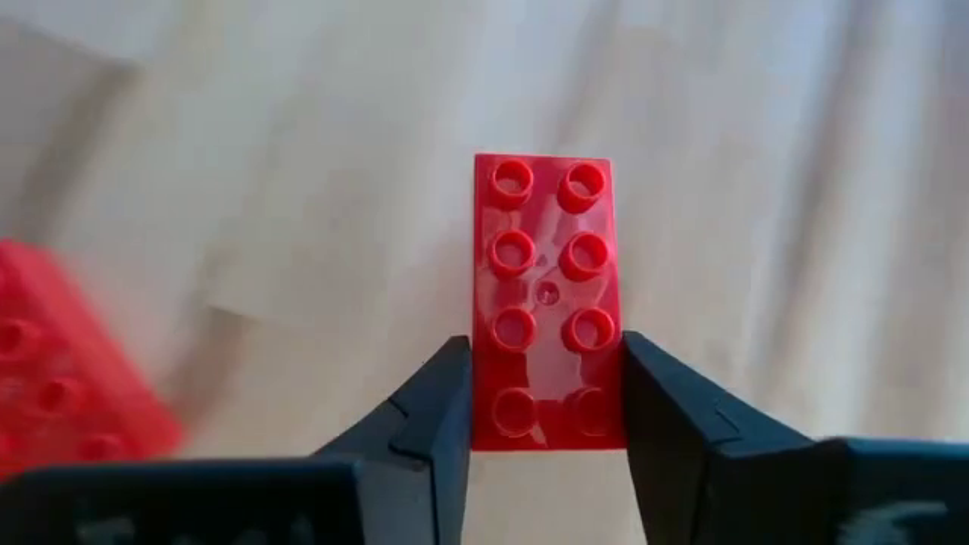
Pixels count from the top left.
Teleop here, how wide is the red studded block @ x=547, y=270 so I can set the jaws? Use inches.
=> 1.2 inches
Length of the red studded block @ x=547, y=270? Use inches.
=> 2.4 inches
